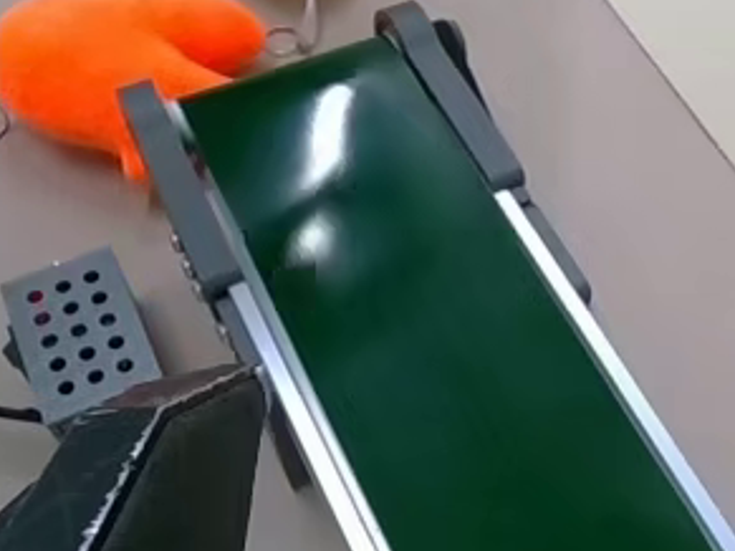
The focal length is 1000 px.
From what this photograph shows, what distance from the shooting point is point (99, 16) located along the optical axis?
41.0 centimetres

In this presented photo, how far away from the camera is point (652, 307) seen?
37.7 cm

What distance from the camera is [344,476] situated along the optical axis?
0.28 meters

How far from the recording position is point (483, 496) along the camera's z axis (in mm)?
273

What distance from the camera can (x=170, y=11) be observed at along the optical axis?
1.372 feet

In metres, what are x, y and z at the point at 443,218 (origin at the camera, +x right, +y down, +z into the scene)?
(0.025, -0.019, 0.330)

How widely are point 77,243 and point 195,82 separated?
3.02 inches

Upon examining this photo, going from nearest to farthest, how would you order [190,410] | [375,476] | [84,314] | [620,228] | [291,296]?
[190,410] < [375,476] < [291,296] < [84,314] < [620,228]

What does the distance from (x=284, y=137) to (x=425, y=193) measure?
52 mm

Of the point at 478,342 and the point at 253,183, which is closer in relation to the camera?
the point at 478,342

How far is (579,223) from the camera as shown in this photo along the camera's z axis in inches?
15.85

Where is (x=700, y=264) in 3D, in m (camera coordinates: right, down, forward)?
(0.134, -0.005, 0.390)

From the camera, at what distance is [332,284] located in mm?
315

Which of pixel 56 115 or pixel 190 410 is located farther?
pixel 56 115

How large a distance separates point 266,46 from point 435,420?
230 mm

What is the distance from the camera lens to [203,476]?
0.276ft

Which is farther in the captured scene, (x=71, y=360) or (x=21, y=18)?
(x=21, y=18)

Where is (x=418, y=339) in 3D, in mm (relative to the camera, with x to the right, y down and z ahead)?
(16, 19, 303)

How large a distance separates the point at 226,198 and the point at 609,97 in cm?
19.5

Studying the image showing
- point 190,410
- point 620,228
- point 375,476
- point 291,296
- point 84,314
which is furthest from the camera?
point 620,228

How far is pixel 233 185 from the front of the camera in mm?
336

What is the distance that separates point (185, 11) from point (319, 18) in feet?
0.23

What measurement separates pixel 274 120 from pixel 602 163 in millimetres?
147
